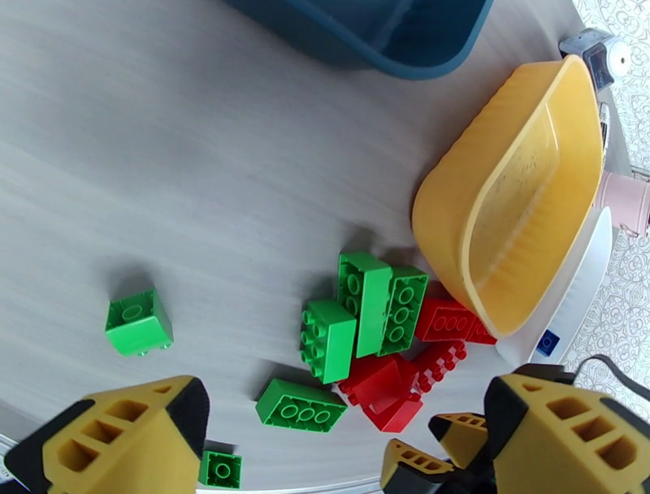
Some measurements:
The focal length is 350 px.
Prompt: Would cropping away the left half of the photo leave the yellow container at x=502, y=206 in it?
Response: yes

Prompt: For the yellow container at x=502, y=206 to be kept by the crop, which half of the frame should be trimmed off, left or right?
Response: left

